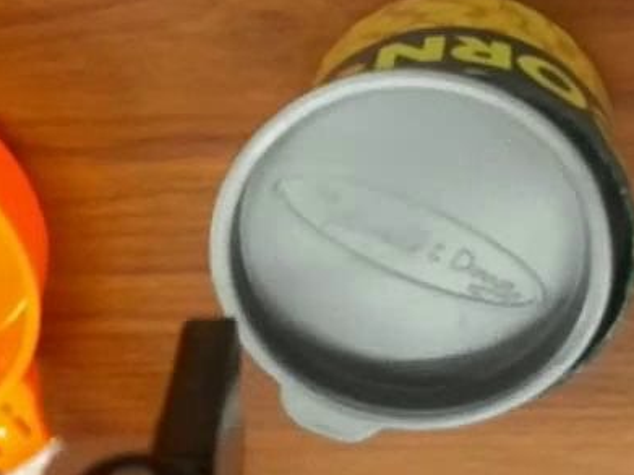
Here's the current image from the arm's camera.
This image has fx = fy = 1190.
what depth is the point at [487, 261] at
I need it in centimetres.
~19.8 centimetres
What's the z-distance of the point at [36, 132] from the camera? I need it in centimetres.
~26.2 centimetres
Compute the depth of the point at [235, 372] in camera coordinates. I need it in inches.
~5.6 inches
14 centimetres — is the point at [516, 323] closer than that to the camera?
no
